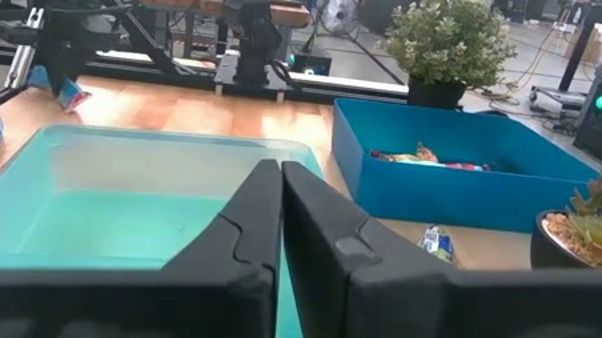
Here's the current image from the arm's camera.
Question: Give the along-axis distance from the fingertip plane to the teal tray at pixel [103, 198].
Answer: 27.0 cm

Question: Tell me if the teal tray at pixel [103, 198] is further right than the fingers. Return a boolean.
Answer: False

